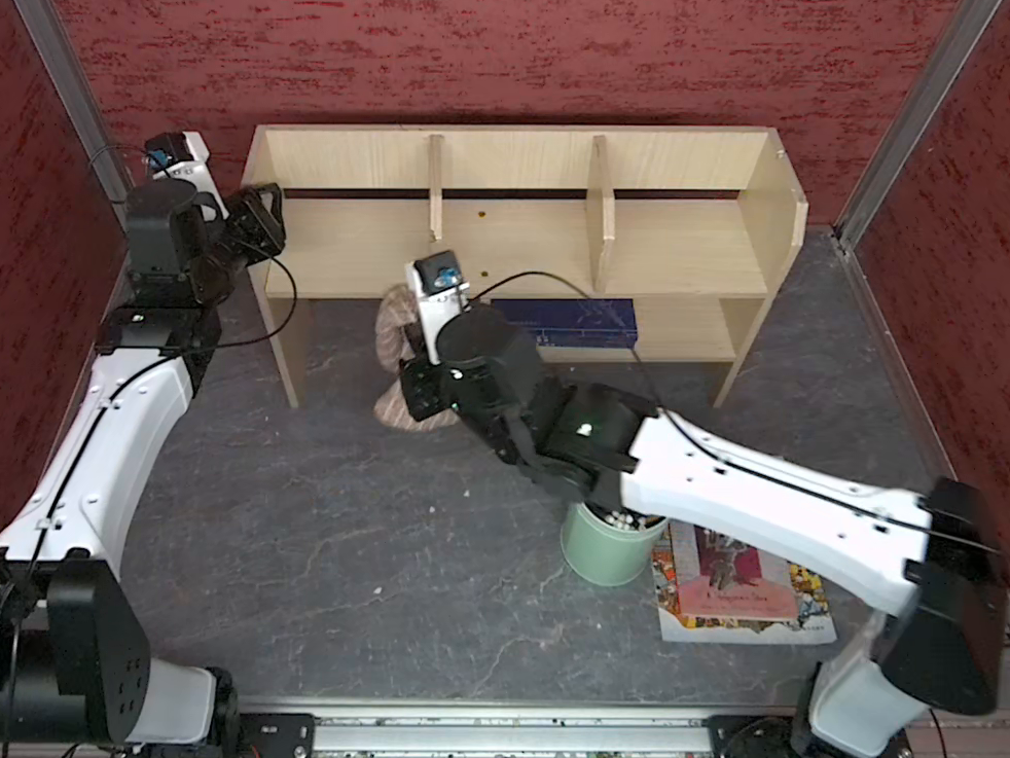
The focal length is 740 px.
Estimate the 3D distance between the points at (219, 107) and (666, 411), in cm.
83.3
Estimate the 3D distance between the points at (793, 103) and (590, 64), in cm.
31.4
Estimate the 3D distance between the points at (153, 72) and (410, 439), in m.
0.626
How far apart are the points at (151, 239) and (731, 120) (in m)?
0.861
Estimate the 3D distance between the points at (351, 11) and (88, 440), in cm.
67.5
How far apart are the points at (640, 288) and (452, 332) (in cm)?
33.2
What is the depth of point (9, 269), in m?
0.926
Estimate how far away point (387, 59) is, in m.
1.026
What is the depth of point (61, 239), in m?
1.053
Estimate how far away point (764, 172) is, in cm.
85.2
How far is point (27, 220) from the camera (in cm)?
95.6
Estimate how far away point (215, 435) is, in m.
0.993
